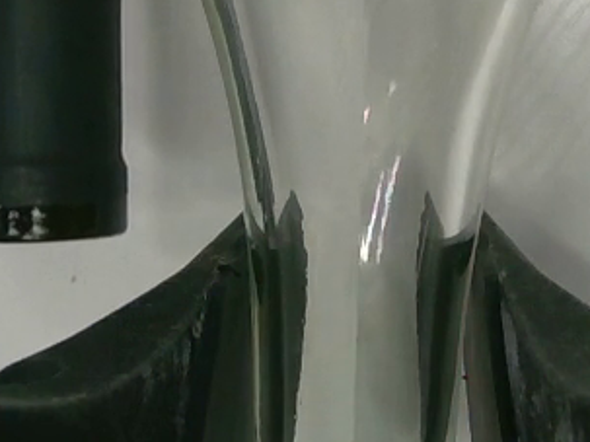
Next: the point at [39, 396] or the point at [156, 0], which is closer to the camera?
the point at [39, 396]
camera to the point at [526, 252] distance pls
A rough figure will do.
165 mm
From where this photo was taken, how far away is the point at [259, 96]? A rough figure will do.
187 mm
